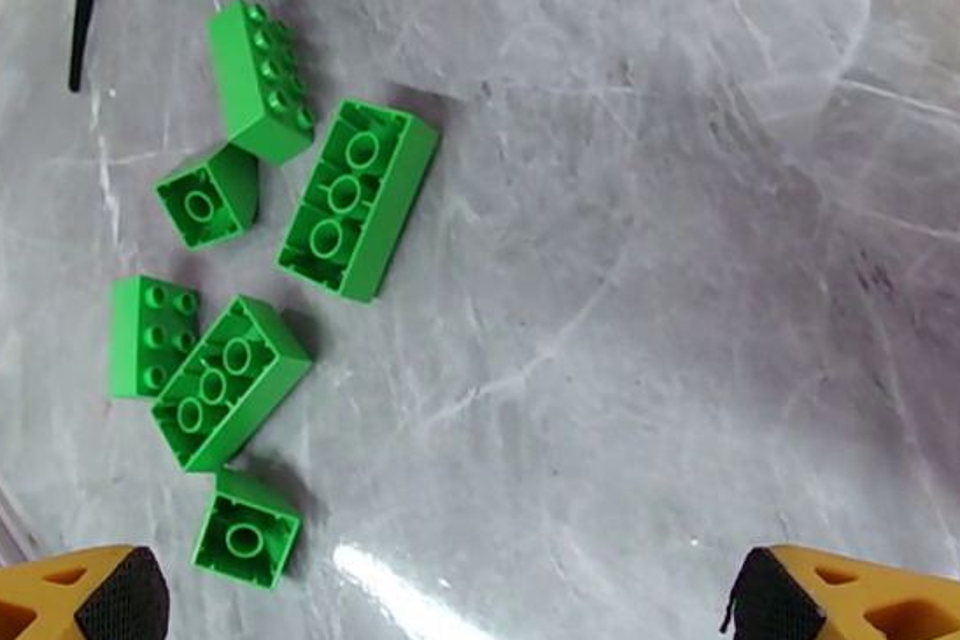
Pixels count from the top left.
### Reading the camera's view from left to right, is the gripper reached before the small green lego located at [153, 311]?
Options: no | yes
no

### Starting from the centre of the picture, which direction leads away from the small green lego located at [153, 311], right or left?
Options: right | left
right

